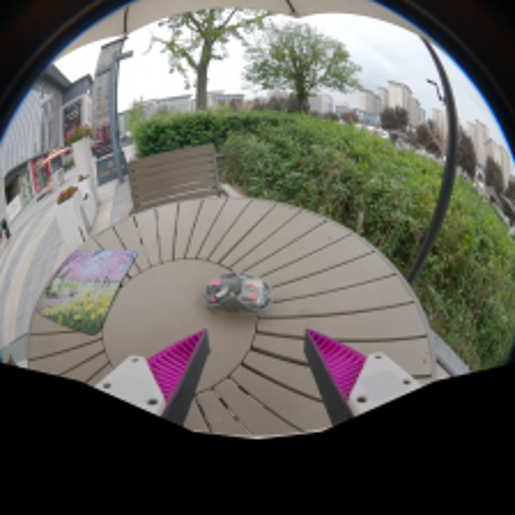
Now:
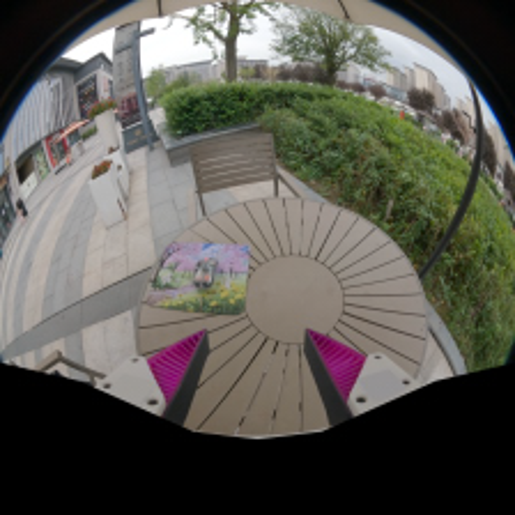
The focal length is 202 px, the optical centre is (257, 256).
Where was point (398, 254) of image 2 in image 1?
[366, 249]
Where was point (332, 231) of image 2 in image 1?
[256, 226]
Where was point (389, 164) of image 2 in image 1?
[357, 175]
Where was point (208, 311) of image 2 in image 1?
[70, 325]
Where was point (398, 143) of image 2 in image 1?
[366, 154]
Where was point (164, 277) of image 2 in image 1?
[54, 285]
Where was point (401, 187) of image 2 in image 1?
[371, 196]
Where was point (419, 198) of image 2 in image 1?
[393, 204]
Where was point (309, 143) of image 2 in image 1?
[271, 166]
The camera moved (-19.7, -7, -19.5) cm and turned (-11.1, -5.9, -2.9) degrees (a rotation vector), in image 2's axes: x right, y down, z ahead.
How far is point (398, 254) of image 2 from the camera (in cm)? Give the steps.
Same point in image 1: (366, 249)
Lens distortion: too large to triangulate
Depth by eye ≈ 56.0 cm
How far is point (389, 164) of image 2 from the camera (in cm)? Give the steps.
Same point in image 1: (357, 175)
Lens distortion: too large to triangulate
Depth by eye ≈ 152.9 cm
